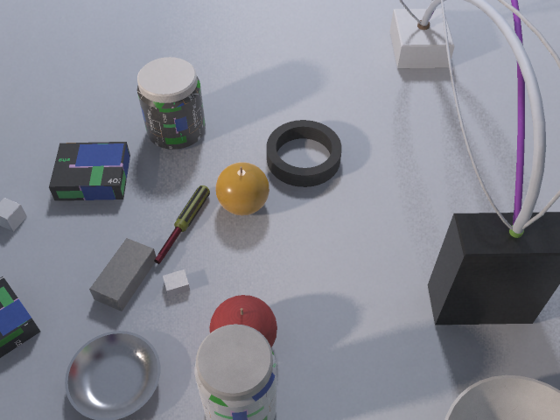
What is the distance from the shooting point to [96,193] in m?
0.816

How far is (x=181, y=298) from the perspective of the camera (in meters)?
0.739

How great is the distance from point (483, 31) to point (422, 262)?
0.482 meters

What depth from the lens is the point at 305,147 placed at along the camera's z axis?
0.885m

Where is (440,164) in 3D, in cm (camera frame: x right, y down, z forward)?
(22.0, -6.2, 86.6)

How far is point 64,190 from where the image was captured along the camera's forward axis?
80.9 centimetres

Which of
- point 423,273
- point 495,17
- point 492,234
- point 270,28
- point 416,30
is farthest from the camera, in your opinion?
point 270,28

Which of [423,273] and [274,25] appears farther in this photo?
[274,25]

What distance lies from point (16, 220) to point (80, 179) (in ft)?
0.305

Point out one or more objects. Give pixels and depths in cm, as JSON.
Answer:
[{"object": "bowl", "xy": [112, 375], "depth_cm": 67.7}, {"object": "box", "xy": [90, 171], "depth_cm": 81.9}]

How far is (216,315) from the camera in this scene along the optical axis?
0.663 meters

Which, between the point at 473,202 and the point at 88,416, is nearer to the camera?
the point at 88,416

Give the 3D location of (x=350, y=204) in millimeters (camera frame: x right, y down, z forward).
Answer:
(92, -7, 824)

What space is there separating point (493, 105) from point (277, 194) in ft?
1.186

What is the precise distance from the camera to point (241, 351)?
1.853 ft

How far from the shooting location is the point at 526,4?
108.9cm

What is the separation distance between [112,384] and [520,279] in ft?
1.436

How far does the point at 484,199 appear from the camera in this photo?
82.9cm
